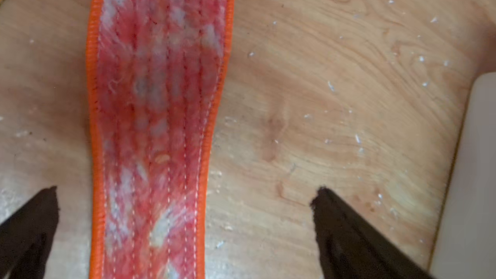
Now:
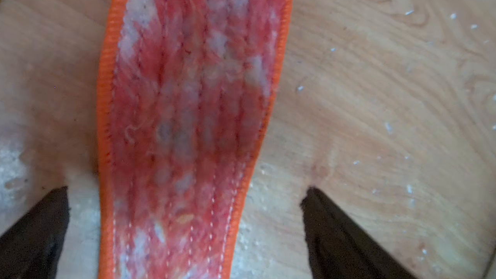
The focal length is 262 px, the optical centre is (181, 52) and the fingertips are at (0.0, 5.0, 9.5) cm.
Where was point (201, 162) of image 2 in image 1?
[172, 111]
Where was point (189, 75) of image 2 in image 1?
[157, 41]
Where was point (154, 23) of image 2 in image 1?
[127, 2]
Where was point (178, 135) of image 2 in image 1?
[152, 89]
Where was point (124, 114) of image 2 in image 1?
[107, 70]
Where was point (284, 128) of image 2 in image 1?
[242, 87]
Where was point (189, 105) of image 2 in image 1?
[159, 65]
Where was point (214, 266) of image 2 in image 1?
[190, 202]
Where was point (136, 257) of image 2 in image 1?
[123, 192]
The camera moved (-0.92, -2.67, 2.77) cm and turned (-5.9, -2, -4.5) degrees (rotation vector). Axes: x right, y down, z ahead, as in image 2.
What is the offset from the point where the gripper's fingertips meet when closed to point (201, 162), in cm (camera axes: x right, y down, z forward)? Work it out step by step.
Same point in image 1: (172, 111)
Lens distortion: small
With the camera's turn undone = (172, 111) rotated by (5.9, 2, 4.5) degrees = (178, 83)
Parallax in y = 83 − 162 = -79 px
Pixels from centre = 83 − 52 = 31 px
Depth = (focal length × move down − pixels from centre × move ahead) ÷ parallax = (262 × (-2.67) − 31 × 2.77) ÷ (-79) = (-699.54 − 85.87) ÷ (-79) = -785.41 ÷ (-79) = 9.9 cm
Right of the camera ≈ 0.7 cm
Down from the camera ≈ 3.9 cm
Offset = (right, down, depth) − fingertips = (0.7, 3.9, 9.9) − (0.0, 5.0, 9.5) = (0.7, -1.1, 0.4) cm
Would closing now pinch that exact spot? maybe
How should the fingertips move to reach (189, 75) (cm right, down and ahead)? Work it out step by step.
Same point in image 1: (157, 41)
Lens distortion: small
With the camera's turn undone = (157, 41) rotated by (5.9, 2, 4.5) degrees = (168, 12)
Parallax in y = 12 − 75 = -63 px
Pixels from centre = 12 − 52 = -40 px
Depth = (focal length × move down − pixels from centre × move ahead) ÷ parallax = (262 × (-2.67) − (-40) × 2.77) ÷ (-63) = (-699.54 − (-110.8)) ÷ (-63) = -588.74 ÷ (-63) = 9.3 cm
Right of the camera = (x − centre x) × depth ÷ focal length = (189 − 181) × 9.3 ÷ 262 = 0.3 cm
Down from the camera = (y − centre y) × depth ÷ focal length = (75 − 52) × 9.3 ÷ 262 = 0.8 cm
Offset = (right, down, depth) − fingertips = (0.3, 0.8, 9.3) − (0.0, 5.0, 9.5) = (0.3, -4.2, -0.2) cm
Would closing now pinch that exact spot? no
